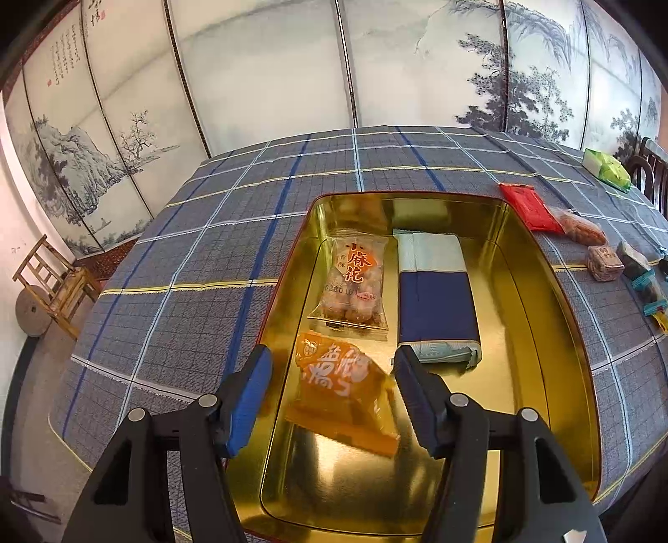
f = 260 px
> What distance is the surface at (285, 318) from the camera at? No need to be exact. Spell it out.
sixteen centimetres
> I'd like to know which is nearer the camera: the surface at (349, 295) or the orange snack packet located at (346, 400).
the orange snack packet located at (346, 400)
> how much deeper in the frame is the surface at (500, 211) than the gold tin located at (538, 293)
No need to be exact. Spell it out.
five centimetres
> Estimate how far the gold tin located at (538, 293) lies from the surface at (345, 108) in the physical scene. No need to be exact. Spell it out.
seventy-two centimetres
> Estimate how far the orange snack packet located at (346, 400) lies from the surface at (362, 244) in the physical scene. No need to be exact. Spell it out.
thirteen centimetres
> Say which is more distant from the camera: the surface at (362, 244) or the surface at (345, 108).
the surface at (345, 108)
> Order the surface at (214, 323) and the surface at (368, 130) by distance to the camera: which is closest?
the surface at (214, 323)
